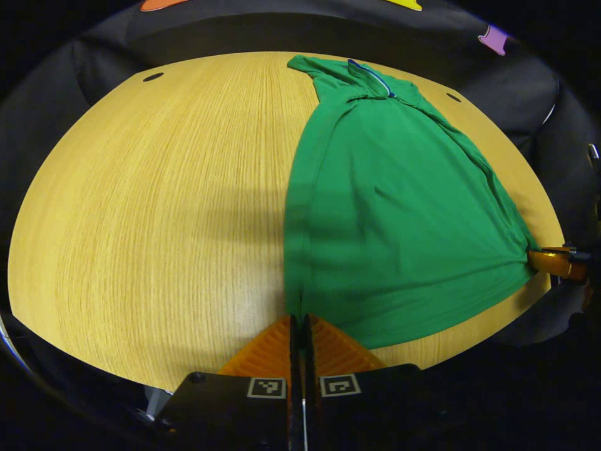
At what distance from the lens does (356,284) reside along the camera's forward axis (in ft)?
0.500

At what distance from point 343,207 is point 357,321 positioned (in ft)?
0.378

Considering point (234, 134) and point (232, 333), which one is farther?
point (234, 134)

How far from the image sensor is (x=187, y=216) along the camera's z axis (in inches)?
6.07

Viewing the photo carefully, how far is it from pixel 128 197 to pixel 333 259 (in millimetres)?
218

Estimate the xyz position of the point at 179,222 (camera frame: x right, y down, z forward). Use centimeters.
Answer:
(-10.4, -0.3, 15.0)

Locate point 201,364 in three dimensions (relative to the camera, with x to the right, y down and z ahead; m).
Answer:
(-0.078, 0.125, 0.107)

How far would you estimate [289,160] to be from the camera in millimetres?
197

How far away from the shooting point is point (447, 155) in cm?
25.3

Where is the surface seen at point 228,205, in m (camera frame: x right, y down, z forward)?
(-0.062, -0.019, 0.164)

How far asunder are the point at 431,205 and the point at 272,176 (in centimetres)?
18.3

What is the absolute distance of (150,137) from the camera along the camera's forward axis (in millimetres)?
189

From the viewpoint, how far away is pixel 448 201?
0.211m

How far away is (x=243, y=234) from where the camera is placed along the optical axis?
15.6 centimetres

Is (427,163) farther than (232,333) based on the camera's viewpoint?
Yes

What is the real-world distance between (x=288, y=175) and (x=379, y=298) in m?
0.152

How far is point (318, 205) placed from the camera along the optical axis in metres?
0.178

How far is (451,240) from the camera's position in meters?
0.186

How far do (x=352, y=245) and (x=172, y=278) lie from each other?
0.152 m

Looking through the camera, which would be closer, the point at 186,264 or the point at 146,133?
the point at 186,264
